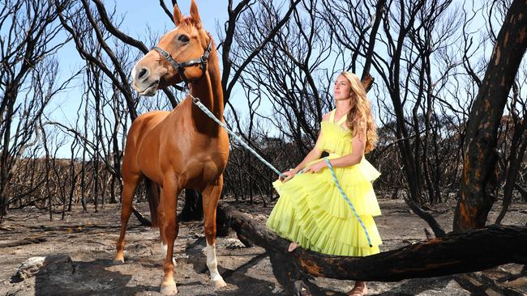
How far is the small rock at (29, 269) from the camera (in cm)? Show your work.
Opposite edges: (15, 275), (46, 256)
Real span ~ 33.0 cm
Span in the image = sqrt((46 - 15)**2 + (275 - 256)**2) = 36 px
Focal length ~ 380 px
Depth = focal length * real span / span in the image = 380 * 33.0 / 36 = 348.3 cm
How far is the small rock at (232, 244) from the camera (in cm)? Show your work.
Opposite edges: (222, 245), (245, 246)
Real span ~ 30.5 cm
Span in the image = sqrt((245 - 222)**2 + (246 - 245)**2) = 23 px
Depth = focal length * real span / span in the image = 380 * 30.5 / 23 = 503.9 cm
